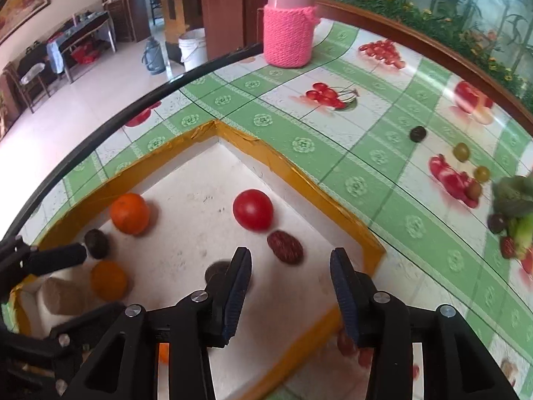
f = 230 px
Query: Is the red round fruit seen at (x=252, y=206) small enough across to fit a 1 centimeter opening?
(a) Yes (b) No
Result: (b) No
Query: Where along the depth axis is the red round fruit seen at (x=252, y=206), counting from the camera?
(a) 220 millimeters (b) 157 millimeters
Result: (b) 157 millimeters
